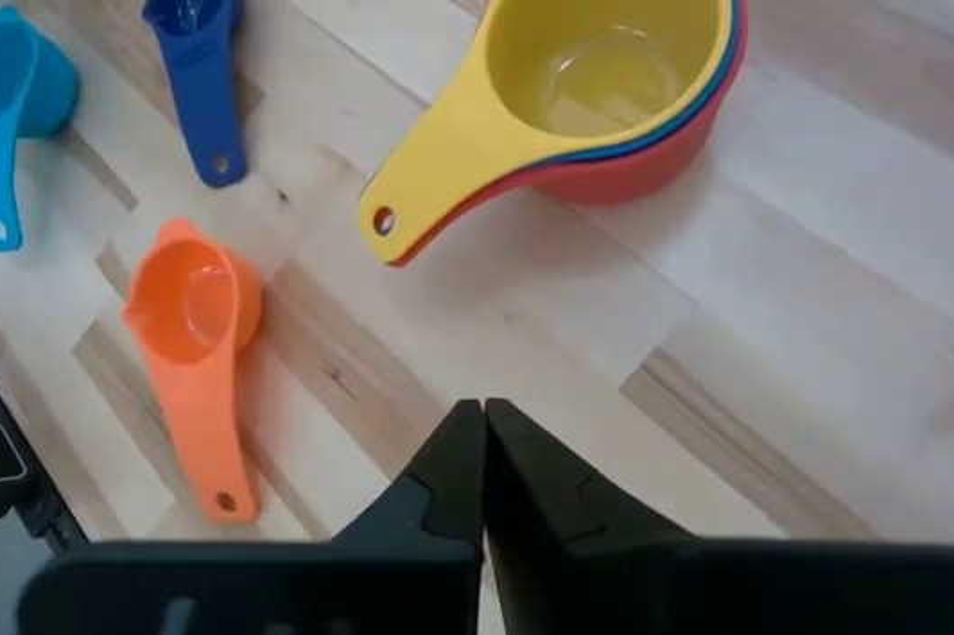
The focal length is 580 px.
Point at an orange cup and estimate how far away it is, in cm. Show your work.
Position in the image: (194, 341)
Opposite edges: (190, 484), (195, 228)
Apparent size = √((195 − 190)² + (484 − 228)²) = 256 px
True size ≈ 11.6 cm
Depth = focal length × true size ÷ apparent size = 580 × 11.6 ÷ 256 = 26.3 cm
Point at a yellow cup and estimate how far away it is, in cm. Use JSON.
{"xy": [598, 81], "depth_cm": 23.4}
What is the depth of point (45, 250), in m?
0.34
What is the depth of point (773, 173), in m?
0.21
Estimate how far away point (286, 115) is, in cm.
29.4
